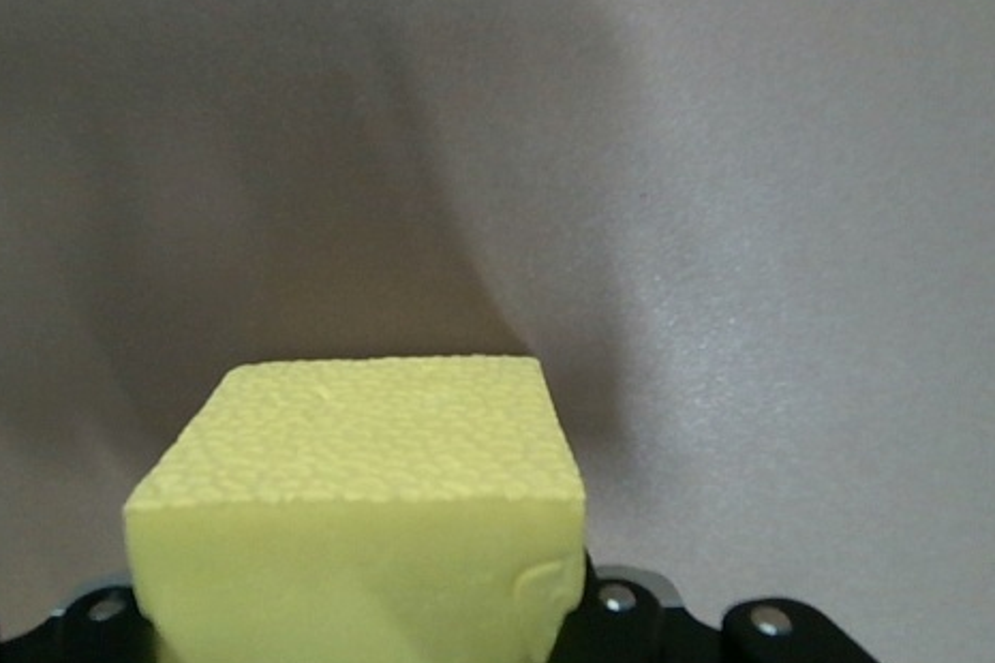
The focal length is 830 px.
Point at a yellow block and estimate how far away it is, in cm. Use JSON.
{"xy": [356, 537], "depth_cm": 10.5}
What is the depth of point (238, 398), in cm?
14.0
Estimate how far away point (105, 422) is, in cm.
16.9
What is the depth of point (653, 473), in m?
0.164
